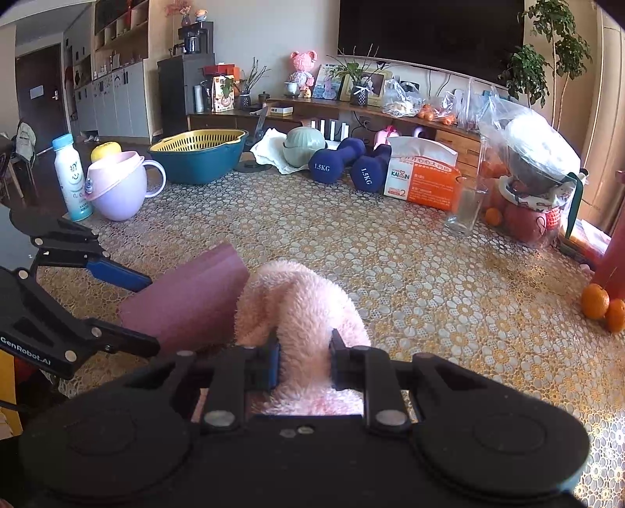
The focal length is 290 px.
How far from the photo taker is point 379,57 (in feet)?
4.910

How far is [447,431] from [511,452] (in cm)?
1.5

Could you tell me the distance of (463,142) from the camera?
1312 mm

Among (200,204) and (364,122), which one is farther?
(364,122)

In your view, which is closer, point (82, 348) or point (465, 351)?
point (82, 348)

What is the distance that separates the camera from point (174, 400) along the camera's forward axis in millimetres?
61

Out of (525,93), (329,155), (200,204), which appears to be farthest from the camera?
(525,93)

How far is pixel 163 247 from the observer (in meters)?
0.347

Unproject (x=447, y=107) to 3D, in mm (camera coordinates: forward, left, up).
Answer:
(1355, -810, 917)

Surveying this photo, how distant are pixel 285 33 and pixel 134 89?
182.7 cm

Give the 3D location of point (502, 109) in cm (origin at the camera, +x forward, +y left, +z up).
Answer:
(32.8, -30.5, 24.4)

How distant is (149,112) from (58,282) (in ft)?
9.910

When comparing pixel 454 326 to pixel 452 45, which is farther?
pixel 452 45

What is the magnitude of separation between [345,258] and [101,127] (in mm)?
4430

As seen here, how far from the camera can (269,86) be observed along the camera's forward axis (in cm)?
204.4

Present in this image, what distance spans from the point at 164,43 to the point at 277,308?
3376mm

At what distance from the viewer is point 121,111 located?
2612 millimetres

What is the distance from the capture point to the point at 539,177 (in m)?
0.329

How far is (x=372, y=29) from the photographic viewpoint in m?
1.388

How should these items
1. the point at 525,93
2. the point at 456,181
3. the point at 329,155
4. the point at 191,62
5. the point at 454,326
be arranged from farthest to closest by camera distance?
the point at 191,62, the point at 525,93, the point at 329,155, the point at 456,181, the point at 454,326

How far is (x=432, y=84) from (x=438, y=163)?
1.568 m

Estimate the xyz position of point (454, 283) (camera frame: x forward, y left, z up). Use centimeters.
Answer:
(31.3, -17.4, -2.1)

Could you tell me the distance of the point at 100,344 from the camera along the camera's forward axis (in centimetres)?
13.9
